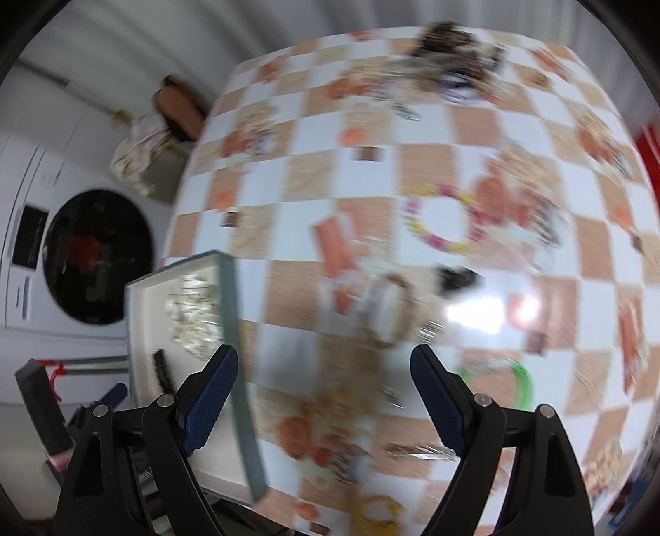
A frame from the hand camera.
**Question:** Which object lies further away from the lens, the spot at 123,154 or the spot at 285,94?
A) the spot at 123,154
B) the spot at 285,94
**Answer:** A) the spot at 123,154

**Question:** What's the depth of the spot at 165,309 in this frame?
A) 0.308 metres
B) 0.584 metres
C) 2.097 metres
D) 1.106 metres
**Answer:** A) 0.308 metres

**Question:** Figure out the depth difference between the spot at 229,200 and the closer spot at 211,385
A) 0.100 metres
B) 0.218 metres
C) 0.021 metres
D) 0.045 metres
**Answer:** B) 0.218 metres

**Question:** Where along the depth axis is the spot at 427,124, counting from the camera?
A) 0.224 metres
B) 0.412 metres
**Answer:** A) 0.224 metres

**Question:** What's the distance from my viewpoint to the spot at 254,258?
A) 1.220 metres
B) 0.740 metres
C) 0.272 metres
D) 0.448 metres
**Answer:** C) 0.272 metres

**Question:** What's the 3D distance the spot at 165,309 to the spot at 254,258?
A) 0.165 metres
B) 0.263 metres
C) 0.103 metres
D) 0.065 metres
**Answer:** A) 0.165 metres

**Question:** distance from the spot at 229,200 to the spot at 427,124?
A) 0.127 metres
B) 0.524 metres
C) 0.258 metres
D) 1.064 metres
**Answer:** C) 0.258 metres

